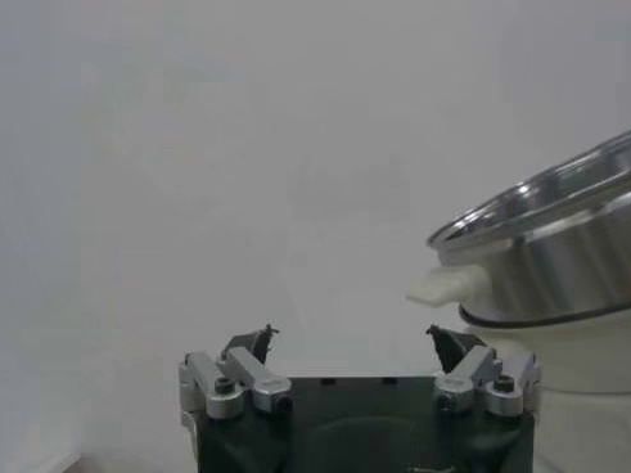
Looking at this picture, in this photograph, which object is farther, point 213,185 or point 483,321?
point 213,185

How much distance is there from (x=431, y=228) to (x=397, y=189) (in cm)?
8.2

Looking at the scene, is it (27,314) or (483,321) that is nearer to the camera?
(483,321)

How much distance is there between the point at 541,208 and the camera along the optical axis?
0.812 feet

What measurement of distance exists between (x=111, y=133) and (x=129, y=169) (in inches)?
2.37

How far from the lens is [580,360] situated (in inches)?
10.66

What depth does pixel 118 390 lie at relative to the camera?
0.658 m

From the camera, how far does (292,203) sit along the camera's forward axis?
66.3cm

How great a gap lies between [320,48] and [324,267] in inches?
13.54

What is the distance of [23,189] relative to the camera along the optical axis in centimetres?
64.3

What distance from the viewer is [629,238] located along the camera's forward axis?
0.736 ft

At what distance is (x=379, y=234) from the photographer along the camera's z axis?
67.0cm

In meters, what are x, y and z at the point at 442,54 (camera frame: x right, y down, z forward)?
(0.205, -0.292, 0.672)

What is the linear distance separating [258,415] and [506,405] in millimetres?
86

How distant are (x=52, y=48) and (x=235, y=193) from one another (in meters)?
0.346

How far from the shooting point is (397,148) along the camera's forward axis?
2.196 feet

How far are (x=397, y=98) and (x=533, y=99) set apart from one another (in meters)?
0.227

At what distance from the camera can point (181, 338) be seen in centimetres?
66.1

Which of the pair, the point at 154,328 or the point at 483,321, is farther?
the point at 154,328

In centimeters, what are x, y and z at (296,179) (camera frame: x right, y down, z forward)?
(-3.0, -8.9, 66.2)

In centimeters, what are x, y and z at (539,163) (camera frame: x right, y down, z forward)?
(36.6, -11.9, 67.7)
